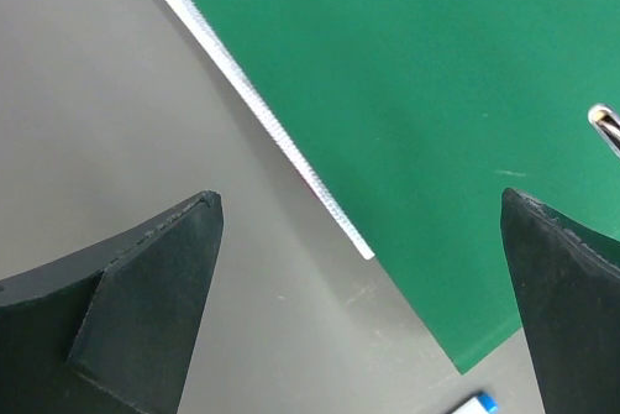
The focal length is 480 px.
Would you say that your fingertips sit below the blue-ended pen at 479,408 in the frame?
no
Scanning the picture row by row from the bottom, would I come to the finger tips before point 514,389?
no
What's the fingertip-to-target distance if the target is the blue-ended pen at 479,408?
18.2 centimetres
